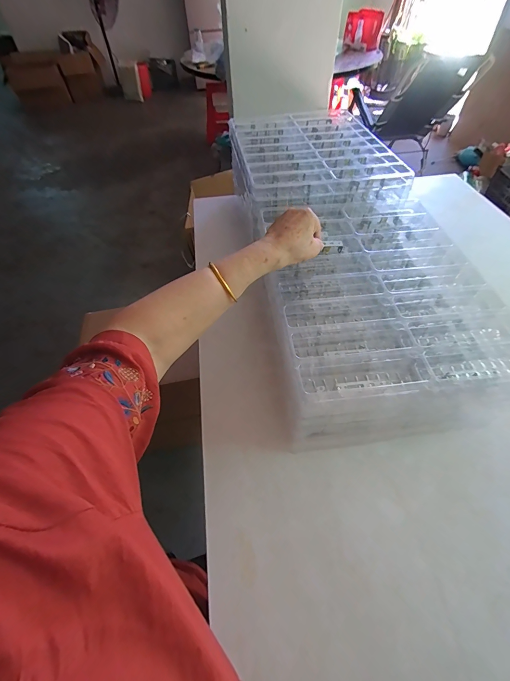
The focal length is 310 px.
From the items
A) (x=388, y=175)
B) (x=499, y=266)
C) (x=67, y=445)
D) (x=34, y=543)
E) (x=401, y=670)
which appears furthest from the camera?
(x=499, y=266)

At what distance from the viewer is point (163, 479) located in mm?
1088

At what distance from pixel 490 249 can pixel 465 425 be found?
0.546 metres

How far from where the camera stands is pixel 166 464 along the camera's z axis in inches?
43.23

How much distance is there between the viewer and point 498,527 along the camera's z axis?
42.2 centimetres

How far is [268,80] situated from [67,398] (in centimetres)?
215.4

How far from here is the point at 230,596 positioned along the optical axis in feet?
1.261

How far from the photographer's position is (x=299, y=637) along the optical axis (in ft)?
1.167

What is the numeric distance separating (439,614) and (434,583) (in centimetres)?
2.9

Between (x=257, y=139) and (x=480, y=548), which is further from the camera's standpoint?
(x=257, y=139)

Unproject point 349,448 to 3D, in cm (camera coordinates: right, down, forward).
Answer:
(15.1, 17.2, 49.3)

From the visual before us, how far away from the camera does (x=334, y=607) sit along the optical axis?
1.221 ft

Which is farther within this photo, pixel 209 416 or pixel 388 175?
pixel 388 175

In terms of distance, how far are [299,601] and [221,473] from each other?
18.4 centimetres

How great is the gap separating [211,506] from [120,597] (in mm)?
265

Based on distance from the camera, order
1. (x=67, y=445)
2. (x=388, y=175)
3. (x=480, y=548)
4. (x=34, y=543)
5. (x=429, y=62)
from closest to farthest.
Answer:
(x=34, y=543) → (x=67, y=445) → (x=480, y=548) → (x=388, y=175) → (x=429, y=62)

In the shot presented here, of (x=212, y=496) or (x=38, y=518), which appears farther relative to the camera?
(x=212, y=496)

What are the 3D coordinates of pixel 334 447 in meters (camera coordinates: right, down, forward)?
(0.126, 0.169, 0.490)

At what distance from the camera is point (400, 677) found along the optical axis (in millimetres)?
339

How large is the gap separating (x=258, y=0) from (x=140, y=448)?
2125 millimetres

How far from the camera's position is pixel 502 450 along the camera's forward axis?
49.1 centimetres

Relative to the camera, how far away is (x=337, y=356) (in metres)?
0.444

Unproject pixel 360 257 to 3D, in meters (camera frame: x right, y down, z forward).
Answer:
(0.190, -0.149, 0.556)
